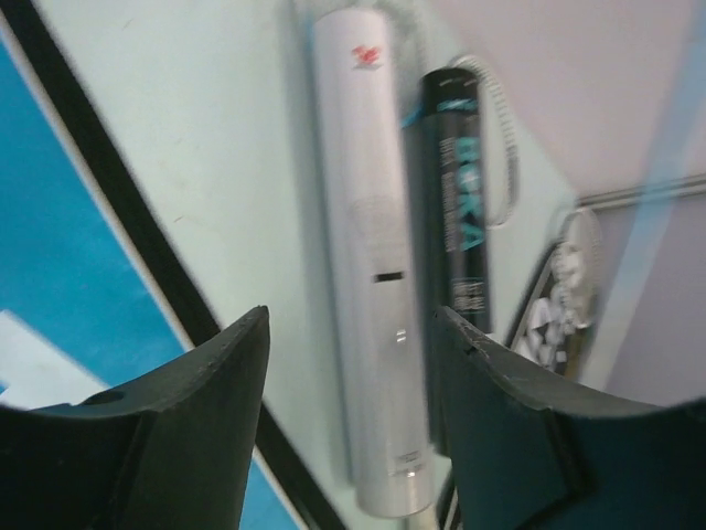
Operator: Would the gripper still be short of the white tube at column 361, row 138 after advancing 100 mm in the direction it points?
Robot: yes
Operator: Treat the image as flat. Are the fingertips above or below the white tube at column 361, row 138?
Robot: below
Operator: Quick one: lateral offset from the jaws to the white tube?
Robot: 6 mm to the right
